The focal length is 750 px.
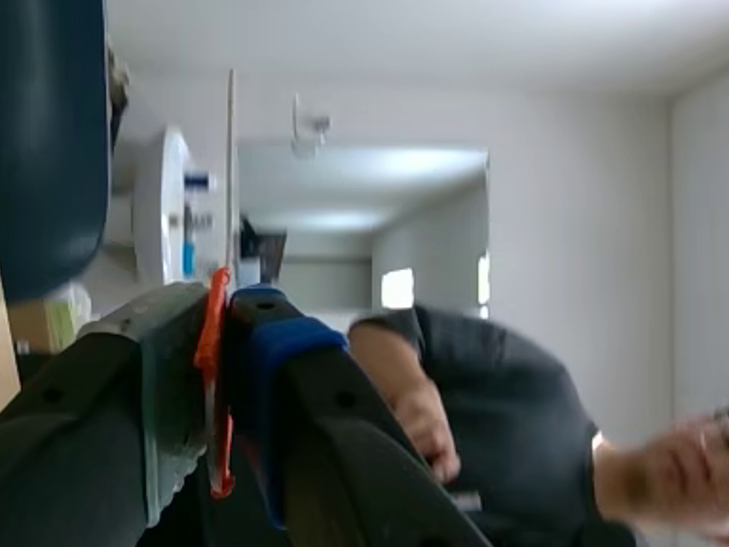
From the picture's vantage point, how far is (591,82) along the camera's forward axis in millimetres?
2754

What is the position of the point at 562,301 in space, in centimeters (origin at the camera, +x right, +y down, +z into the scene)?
(72.2, 10.3, 280.7)

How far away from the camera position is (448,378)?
114.7cm

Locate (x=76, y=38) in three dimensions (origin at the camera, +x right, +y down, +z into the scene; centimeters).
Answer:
(-20.8, -17.0, 52.5)

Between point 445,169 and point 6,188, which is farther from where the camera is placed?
point 445,169

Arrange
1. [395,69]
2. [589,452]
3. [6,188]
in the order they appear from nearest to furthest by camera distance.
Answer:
1. [6,188]
2. [589,452]
3. [395,69]

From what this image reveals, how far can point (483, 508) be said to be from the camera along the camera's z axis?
1.107 m

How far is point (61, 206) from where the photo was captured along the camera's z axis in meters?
0.556

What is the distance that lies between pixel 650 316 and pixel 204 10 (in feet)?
6.249

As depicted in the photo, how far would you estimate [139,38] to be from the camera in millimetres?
2356

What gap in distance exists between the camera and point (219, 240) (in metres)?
2.659

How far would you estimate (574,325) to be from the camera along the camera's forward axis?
2.807 m

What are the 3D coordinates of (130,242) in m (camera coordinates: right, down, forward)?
(-0.793, -0.106, 2.462)

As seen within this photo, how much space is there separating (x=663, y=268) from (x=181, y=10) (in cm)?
193.4

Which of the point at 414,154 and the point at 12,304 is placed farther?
the point at 414,154

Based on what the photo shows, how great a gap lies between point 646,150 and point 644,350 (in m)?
0.740

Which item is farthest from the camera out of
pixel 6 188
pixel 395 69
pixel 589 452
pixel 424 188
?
pixel 424 188

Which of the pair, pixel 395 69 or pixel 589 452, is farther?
pixel 395 69

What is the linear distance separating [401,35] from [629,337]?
1.384 m

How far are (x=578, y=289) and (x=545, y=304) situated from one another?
133 mm

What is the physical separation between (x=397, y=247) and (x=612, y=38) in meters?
1.295

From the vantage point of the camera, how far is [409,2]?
2.124m

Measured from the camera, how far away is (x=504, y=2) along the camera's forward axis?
2.131m
